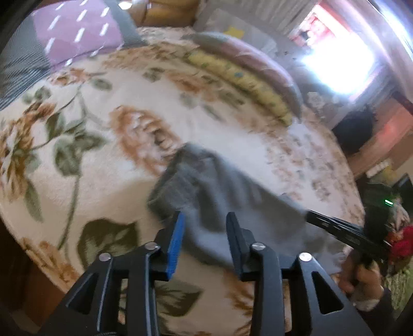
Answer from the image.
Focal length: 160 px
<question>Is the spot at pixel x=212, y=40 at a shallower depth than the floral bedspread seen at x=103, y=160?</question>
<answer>no</answer>
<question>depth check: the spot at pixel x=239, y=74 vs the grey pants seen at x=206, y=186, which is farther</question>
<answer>the spot at pixel x=239, y=74</answer>
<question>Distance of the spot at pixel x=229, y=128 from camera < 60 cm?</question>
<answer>yes</answer>
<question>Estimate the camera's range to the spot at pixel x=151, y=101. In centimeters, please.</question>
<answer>roughly 30.0 cm</answer>
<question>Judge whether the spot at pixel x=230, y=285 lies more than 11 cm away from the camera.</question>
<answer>yes</answer>
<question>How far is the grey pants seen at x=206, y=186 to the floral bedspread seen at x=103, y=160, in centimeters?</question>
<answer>roughly 14.2 cm</answer>
